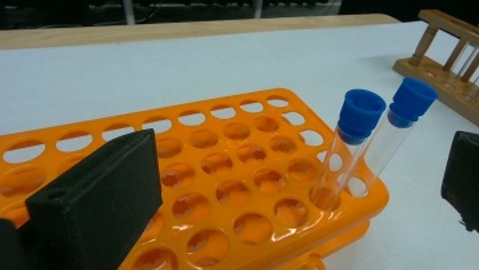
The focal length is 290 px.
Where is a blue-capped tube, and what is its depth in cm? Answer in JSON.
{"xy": [362, 108], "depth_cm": 11.6}
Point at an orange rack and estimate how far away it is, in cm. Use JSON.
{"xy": [239, 231], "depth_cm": 14.2}
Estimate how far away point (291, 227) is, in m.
0.14
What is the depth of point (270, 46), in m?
0.41
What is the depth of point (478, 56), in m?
0.37
